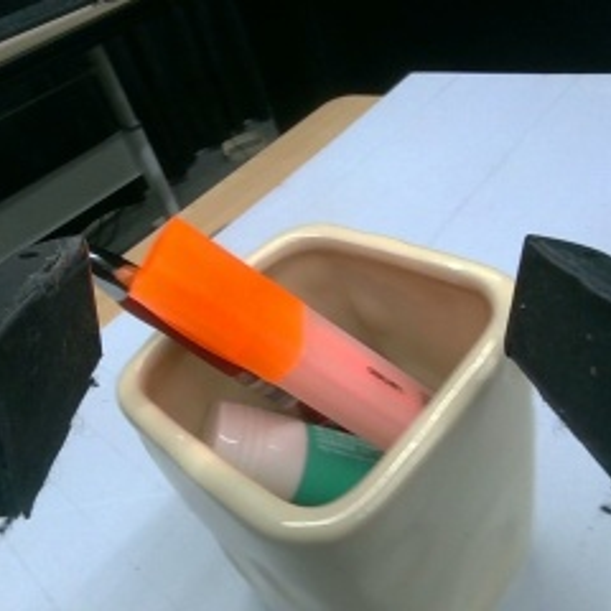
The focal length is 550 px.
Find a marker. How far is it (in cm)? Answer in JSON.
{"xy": [227, 309], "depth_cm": 12.5}
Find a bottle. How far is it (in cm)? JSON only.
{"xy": [304, 459], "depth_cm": 14.8}
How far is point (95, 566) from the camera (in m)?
0.223
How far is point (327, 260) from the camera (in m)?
0.165
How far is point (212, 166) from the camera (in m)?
2.265
